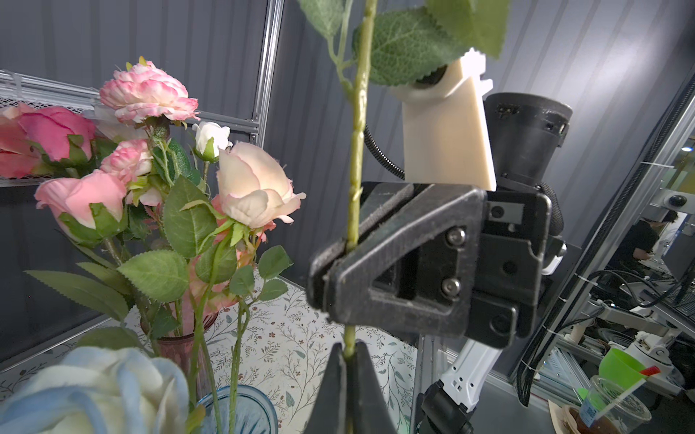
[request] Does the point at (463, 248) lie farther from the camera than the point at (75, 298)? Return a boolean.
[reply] false
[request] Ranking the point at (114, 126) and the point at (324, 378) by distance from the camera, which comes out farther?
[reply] the point at (114, 126)
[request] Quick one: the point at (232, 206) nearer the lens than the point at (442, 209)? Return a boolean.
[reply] false
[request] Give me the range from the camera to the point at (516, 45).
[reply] 0.570 metres
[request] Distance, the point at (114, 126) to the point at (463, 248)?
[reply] 0.384 metres
